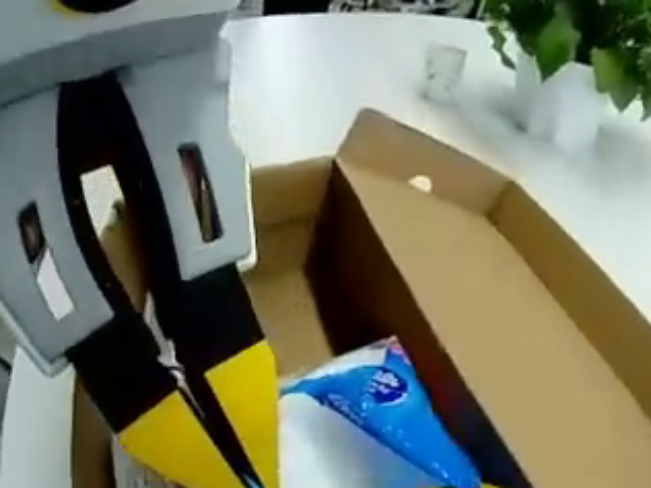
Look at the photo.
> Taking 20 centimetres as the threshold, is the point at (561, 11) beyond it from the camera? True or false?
true
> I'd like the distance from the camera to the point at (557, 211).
roughly 40.1 centimetres
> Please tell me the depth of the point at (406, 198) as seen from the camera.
roughly 28.3 centimetres
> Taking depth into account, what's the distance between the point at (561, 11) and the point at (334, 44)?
roughly 67.0 centimetres
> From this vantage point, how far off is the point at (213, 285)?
roughly 11.0 centimetres
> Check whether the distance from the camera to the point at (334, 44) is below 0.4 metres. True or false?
false
